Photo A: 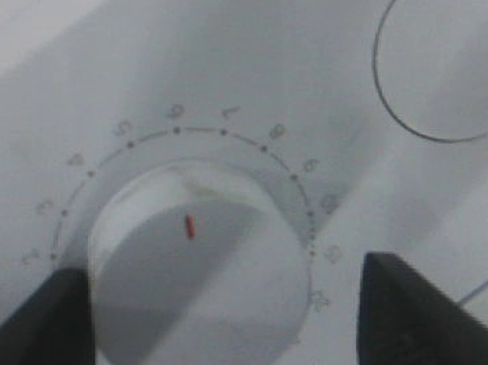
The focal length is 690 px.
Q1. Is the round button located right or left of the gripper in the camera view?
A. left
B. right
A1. B

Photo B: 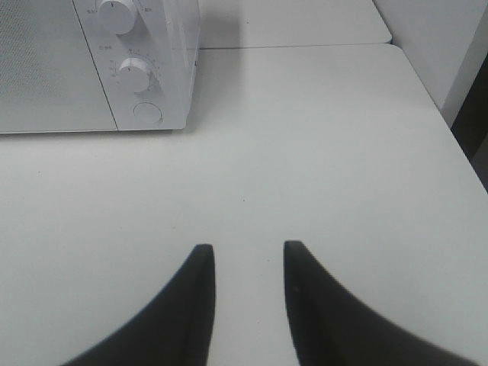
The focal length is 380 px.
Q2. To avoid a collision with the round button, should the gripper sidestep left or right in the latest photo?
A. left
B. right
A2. B

